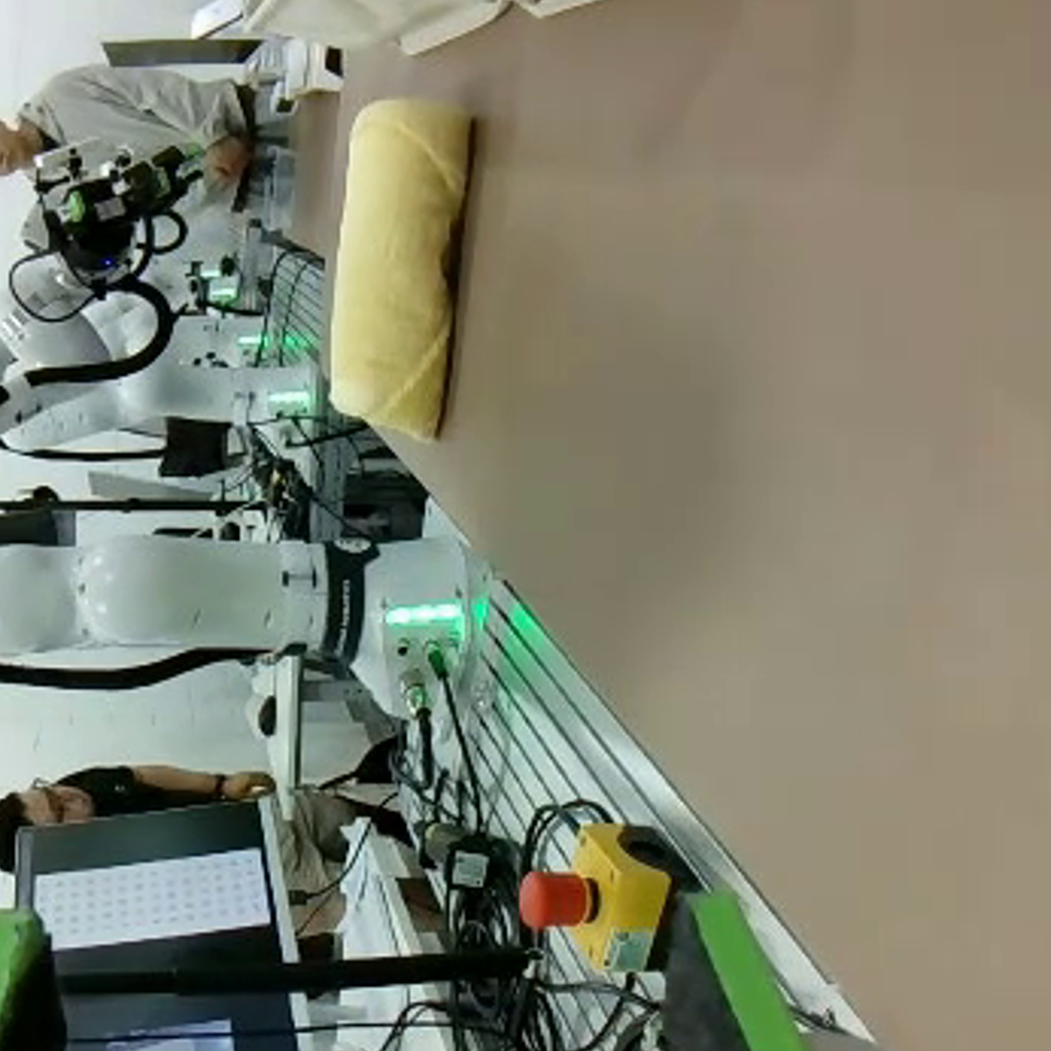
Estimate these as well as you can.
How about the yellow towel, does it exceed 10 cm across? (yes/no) no
